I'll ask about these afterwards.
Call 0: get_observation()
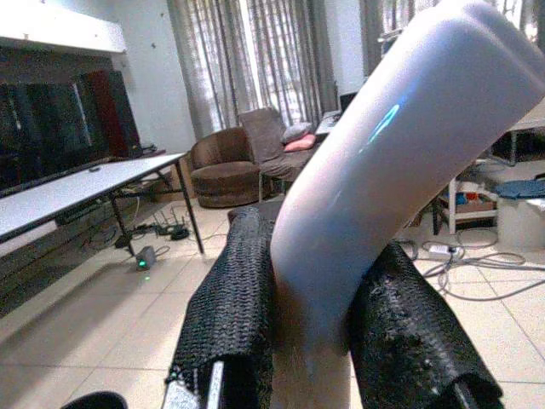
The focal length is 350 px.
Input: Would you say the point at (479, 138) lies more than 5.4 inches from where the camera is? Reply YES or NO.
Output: NO
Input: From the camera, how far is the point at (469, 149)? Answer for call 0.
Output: 2.5 inches
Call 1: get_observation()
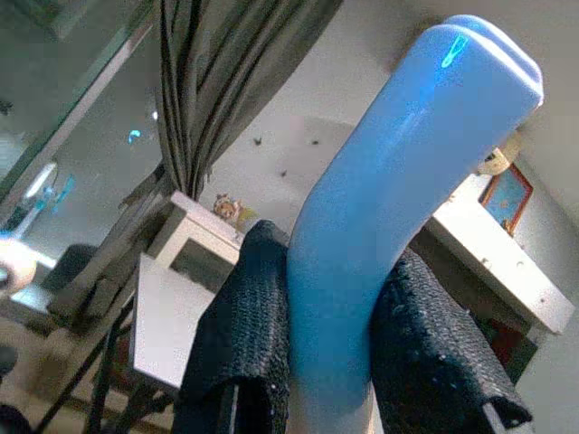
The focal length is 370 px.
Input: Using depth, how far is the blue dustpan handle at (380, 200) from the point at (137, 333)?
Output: 24.7 inches
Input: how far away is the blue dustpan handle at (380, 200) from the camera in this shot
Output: 2.6 inches
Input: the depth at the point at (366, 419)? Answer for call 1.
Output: 3.1 inches
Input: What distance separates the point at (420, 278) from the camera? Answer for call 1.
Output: 2.7 inches
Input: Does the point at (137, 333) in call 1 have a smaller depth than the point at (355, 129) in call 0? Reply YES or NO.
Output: NO
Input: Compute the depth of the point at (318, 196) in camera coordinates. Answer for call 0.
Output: 2.6 inches
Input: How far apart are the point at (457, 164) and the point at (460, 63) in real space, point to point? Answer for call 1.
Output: 0.7 inches
